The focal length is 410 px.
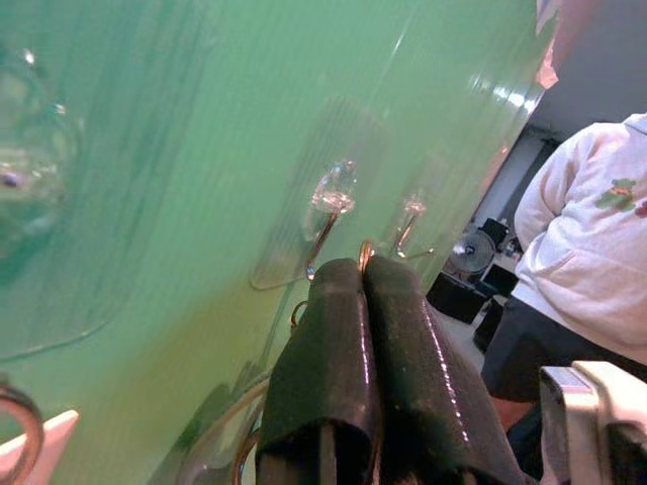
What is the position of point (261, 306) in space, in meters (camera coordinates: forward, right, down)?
(0.121, -0.019, 0.019)

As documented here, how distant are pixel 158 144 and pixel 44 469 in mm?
64

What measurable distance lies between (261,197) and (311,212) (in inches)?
0.95

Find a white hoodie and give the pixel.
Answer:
[591,263]

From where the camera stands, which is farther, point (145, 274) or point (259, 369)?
point (259, 369)

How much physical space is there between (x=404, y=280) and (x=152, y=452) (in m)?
0.083

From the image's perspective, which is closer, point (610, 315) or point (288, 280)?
point (288, 280)

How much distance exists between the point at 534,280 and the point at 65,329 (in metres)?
0.977

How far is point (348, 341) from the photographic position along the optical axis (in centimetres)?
6.6

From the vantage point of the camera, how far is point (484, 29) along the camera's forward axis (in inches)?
6.13

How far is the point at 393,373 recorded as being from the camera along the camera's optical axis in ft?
0.202

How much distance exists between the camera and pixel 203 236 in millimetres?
84

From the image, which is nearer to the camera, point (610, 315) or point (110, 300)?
point (110, 300)

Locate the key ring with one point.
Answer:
(364,249)

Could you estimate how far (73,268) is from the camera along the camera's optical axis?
0.063 metres

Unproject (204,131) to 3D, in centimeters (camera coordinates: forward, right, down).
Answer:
(7.0, -2.1, -1.9)

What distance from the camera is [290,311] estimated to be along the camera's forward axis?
0.459 ft

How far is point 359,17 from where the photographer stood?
8.9cm

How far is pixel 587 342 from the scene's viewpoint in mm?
858
